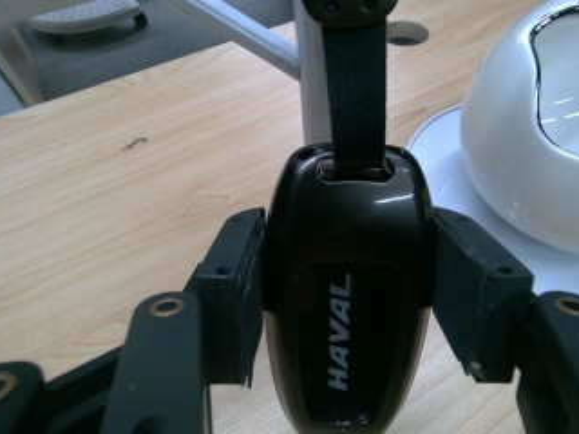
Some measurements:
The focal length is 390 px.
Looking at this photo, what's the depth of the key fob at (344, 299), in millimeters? 92
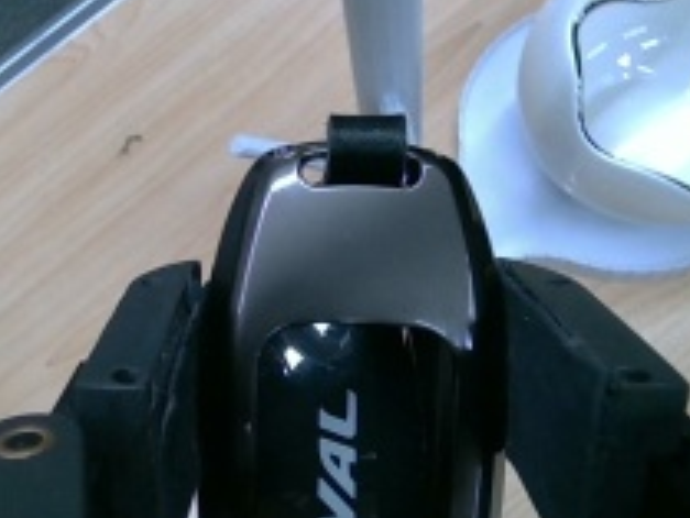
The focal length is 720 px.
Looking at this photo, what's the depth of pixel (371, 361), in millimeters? 91
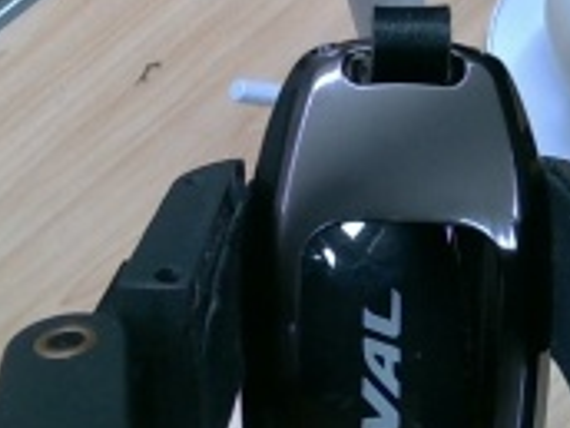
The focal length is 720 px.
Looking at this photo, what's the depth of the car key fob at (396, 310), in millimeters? 91
